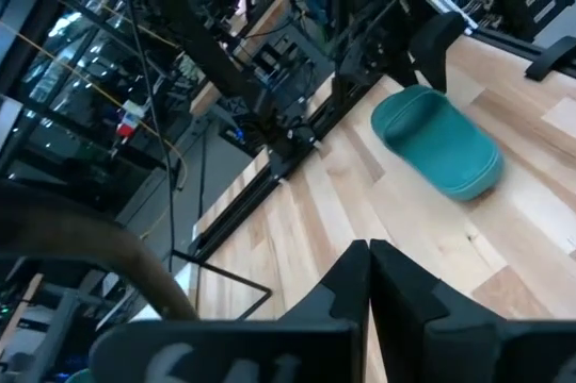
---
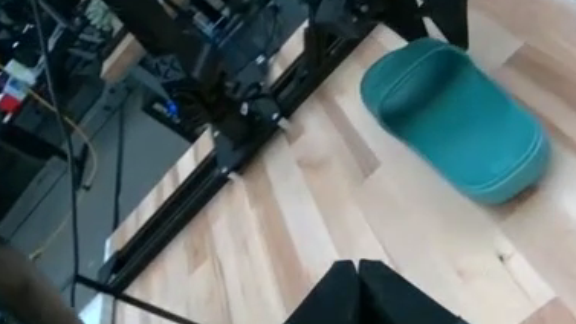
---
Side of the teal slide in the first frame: right.
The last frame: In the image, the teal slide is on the right.
